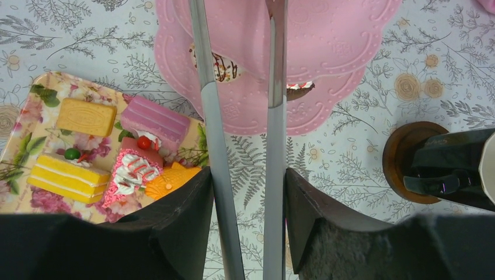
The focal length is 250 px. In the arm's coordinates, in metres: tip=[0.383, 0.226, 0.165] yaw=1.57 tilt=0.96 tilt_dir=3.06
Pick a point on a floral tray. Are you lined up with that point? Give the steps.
Floral tray: at (37, 137)
Going straight down, the gripper lands at: (234, 169)
Error right in the picture ≈ -0.221 m
Error up in the picture ≈ 0.036 m
Picture right, in the arm's axes = (cos(yaw), sin(yaw)) = (cos(1.57), sin(1.57)) = (0.001, 1.000)
Picture up, in the arm's axes = (-sin(yaw), cos(yaw)) = (-1.000, 0.001)
Move = error right × picture right + error up × picture up = -0.221 × (0.001, 1.000) + 0.036 × (-1.000, 0.001) = (-0.036, -0.221) m
New position = tip + move = (0.383, 0.226) + (-0.036, -0.221) = (0.347, 0.005) m
Distance to move = √((-0.036)² + (-0.221)²) = 0.224 m
Lined up (within 0.02 m)? 0.224 ≥ 0.02, so no
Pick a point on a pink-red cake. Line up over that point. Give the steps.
Pink-red cake: at (148, 119)
Going straight down, the gripper lands at: (234, 169)
Error right in the picture ≈ -0.092 m
Error up in the picture ≈ 0.052 m
Picture right, in the arm's axes = (cos(yaw), sin(yaw)) = (cos(1.57), sin(1.57)) = (0.001, 1.000)
Picture up, in the arm's axes = (-sin(yaw), cos(yaw)) = (-1.000, 0.001)
Move = error right × picture right + error up × picture up = -0.092 × (0.001, 1.000) + 0.052 × (-1.000, 0.001) = (-0.052, -0.092) m
New position = tip + move = (0.383, 0.226) + (-0.052, -0.092) = (0.331, 0.134) m
Distance to move = √((-0.052)² + (-0.092)²) = 0.106 m
Lined up already (within 0.02 m)? 0.106 ≥ 0.02, so no
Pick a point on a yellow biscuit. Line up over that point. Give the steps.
Yellow biscuit: at (86, 118)
Going straight down, the gripper lands at: (234, 169)
Error right in the picture ≈ -0.165 m
Error up in the picture ≈ 0.057 m
Picture right, in the arm's axes = (cos(yaw), sin(yaw)) = (cos(1.57), sin(1.57)) = (0.001, 1.000)
Picture up, in the arm's axes = (-sin(yaw), cos(yaw)) = (-1.000, 0.001)
Move = error right × picture right + error up × picture up = -0.165 × (0.001, 1.000) + 0.057 × (-1.000, 0.001) = (-0.057, -0.165) m
New position = tip + move = (0.383, 0.226) + (-0.057, -0.165) = (0.326, 0.061) m
Distance to move = √((-0.057)² + (-0.165)²) = 0.175 m
Lined up already (within 0.02 m)? 0.175 ≥ 0.02, so no
